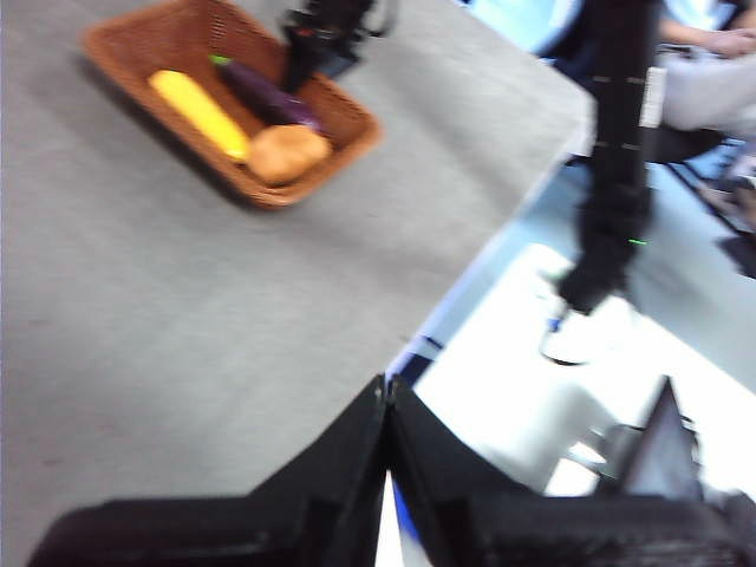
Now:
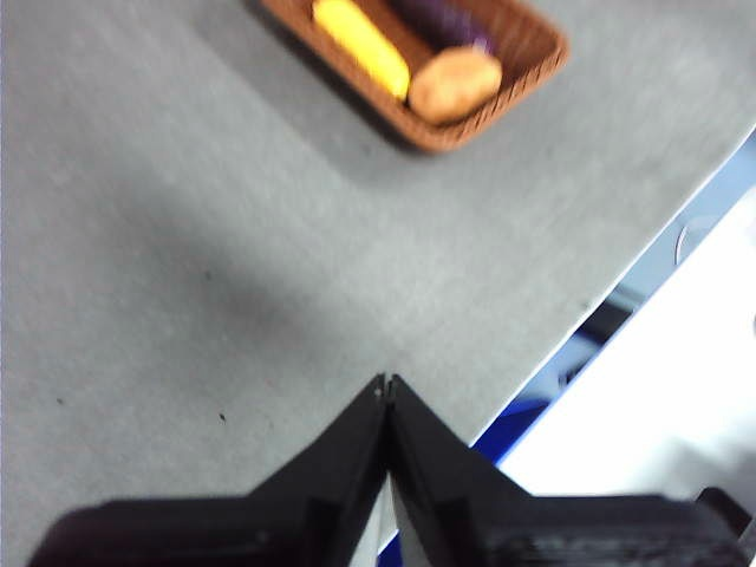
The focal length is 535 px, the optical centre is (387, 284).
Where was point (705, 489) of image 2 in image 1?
hidden
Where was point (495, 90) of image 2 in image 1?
[324, 160]
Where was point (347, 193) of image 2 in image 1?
[188, 243]
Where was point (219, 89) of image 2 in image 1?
[54, 146]
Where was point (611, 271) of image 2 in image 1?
[425, 309]
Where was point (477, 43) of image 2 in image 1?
[306, 121]
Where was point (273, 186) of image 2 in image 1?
[110, 236]
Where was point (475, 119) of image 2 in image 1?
[307, 183]
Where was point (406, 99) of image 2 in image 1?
[244, 163]
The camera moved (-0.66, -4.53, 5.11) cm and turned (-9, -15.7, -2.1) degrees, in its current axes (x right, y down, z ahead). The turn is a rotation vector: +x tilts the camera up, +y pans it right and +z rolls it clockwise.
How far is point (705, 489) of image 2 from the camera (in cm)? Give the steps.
In image 1: hidden, so can't triangulate
Depth by eye ≈ 43.1 cm
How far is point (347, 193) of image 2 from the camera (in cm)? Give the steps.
In image 1: (188, 243)
Lens distortion: small
Corrected for the turn = (188, 243) rotated by (9, 15.7, 2.1) degrees = (343, 157)
Parallax in y = 157 - 193 = -36 px
Pixels from centre = 157 - 284 = -127 px
Depth = (focal length × move down - pixels from centre × move ahead) / parallax = (535 × (-4.53) - (-127) × 5.11) / (-36) = (-2423.55 - (-648.97)) / (-36) = -1774.58 / (-36) = 49.3 cm
